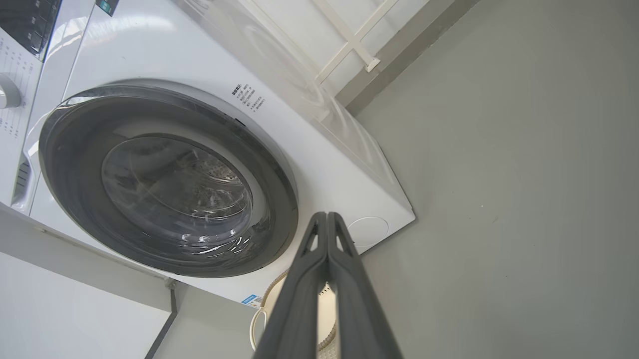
From the camera's viewpoint, the farther of point 383,286 and point 237,102 is point 383,286.
The z-distance from the camera to point 96,40 is 30.8 centimeters.
The distance from the camera to point 224,63 is 36.0 centimeters.
Comparing point 548,232 with point 421,208, the object at greater depth is point 421,208.
Point 501,204 lies at roughly 44.9 centimeters from the camera.
The estimated distance from point 501,204 to point 237,102 is 50.3 centimeters.
